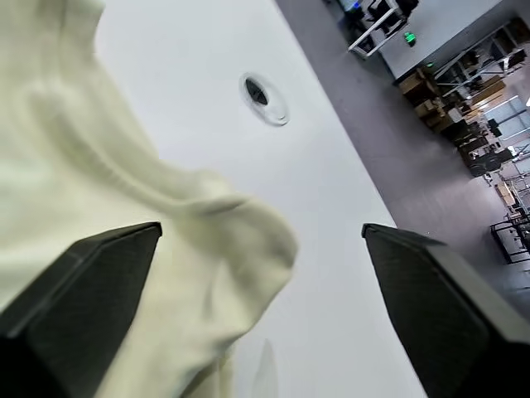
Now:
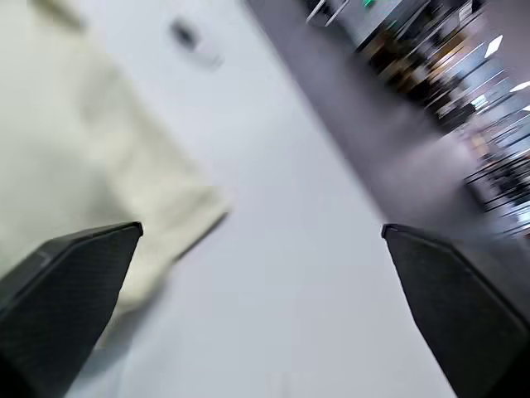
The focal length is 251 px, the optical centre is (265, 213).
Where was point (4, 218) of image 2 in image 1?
hidden
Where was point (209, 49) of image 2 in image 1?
[278, 104]
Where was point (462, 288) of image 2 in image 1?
on the gripper
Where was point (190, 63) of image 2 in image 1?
[261, 121]
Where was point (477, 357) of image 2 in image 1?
on the gripper
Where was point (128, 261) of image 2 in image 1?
on the gripper
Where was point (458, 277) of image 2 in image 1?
on the gripper
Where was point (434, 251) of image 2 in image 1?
on the gripper
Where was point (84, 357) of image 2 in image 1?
on the gripper
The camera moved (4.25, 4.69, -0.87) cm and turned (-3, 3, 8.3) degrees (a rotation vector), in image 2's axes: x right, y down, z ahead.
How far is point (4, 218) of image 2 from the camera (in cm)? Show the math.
Same point in image 1: hidden, so can't triangulate
Depth by eye ≈ 10.6 cm
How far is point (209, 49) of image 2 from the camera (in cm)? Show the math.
Same point in image 1: (278, 104)
Lens distortion: small
With the camera's turn undone = (278, 104) rotated by (3, -3, -8.3) degrees = (248, 88)
Disparity in x = 248 - 209 = 39 px
Pixels from centre = 248 - 265 = -17 px
Depth = (focal length · move right - pixels from centre · move ahead) / disparity = (251 · 4.25 - (-17) · (-0.87)) / 39 = (1066.75 - 14.79) / 39 = 1051.96 / 39 = 27.0 cm
